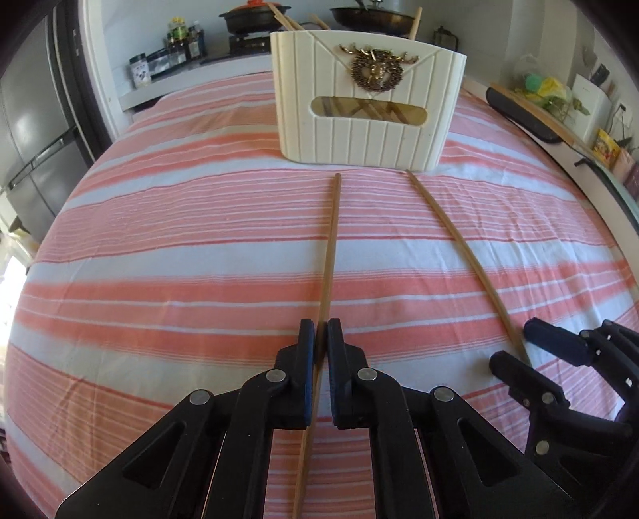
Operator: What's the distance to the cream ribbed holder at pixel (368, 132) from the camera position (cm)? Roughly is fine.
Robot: 18cm
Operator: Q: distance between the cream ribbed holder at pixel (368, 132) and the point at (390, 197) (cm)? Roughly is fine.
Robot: 6cm
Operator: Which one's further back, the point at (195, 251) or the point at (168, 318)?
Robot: the point at (195, 251)
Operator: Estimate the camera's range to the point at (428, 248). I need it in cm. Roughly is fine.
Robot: 16cm
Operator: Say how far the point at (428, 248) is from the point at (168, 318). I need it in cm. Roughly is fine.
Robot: 17cm
